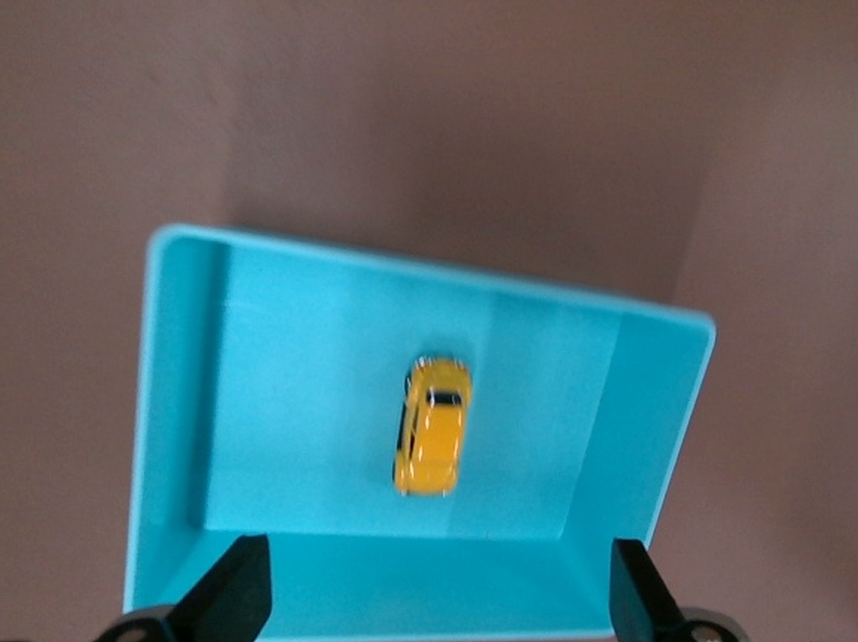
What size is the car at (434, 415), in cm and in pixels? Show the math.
Real size ≈ 10.1 cm
Edges: (422, 495), (444, 357)
Size in pixels = √((444 − 422)² + (495 − 357)²) = 140 px
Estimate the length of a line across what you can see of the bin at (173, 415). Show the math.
Real size ≈ 31.8 cm
Edges: (137, 420), (661, 506)
Size in pixels = √((661 − 137)² + (506 − 420)²) = 531 px
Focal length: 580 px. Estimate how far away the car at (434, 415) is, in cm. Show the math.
Depth = focal length × real size ÷ size in pixels = 580 × 10.1 ÷ 140 = 41.8 cm
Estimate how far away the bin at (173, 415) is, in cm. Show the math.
Depth = focal length × real size ÷ size in pixels = 580 × 31.8 ÷ 531 = 34.7 cm
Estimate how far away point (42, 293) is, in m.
0.34
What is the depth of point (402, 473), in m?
0.41
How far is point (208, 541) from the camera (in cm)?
39.4
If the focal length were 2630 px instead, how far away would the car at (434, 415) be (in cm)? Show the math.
Depth = focal length × real size ÷ size in pixels = 2630 × 10.1 ÷ 140 = 189.7 cm
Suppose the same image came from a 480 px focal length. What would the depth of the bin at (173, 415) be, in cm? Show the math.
Depth = focal length × real size ÷ size in pixels = 480 × 31.8 ÷ 531 = 28.7 cm
